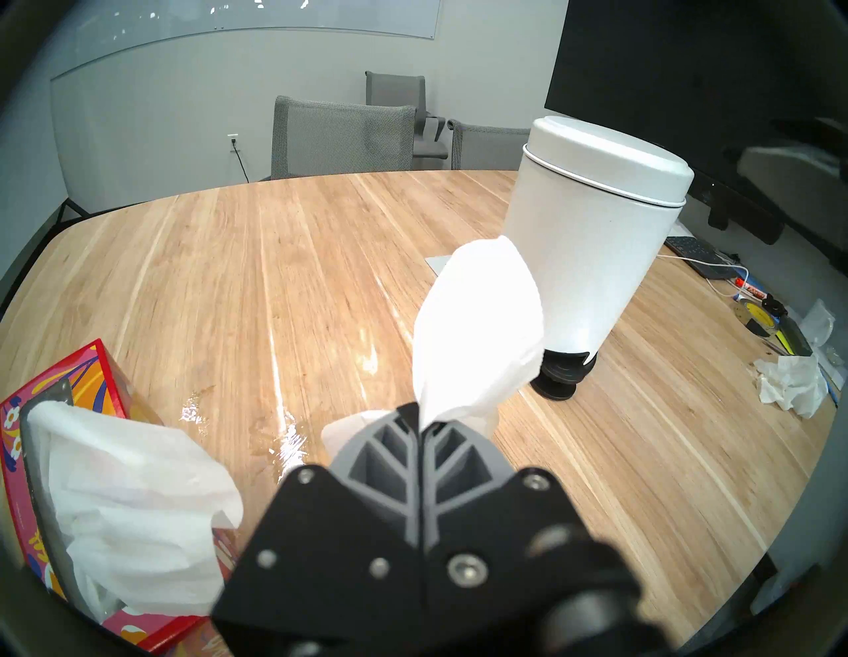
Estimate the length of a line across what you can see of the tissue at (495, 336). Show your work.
Real size ≈ 5.1 cm
Endpoints: (413, 333), (543, 338)
Size in the image = √((543 − 413)² + (338 − 333)²) = 130 px
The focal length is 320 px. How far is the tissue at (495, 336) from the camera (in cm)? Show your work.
Depth = focal length × real size / size in the image = 320 × 5.1 / 130 = 12.6 cm
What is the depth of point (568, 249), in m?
0.29
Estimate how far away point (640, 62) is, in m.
0.83
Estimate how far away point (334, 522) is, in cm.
6.4
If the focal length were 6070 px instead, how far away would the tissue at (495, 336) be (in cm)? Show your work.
Depth = focal length × real size / size in the image = 6070 × 5.1 / 130 = 238.1 cm
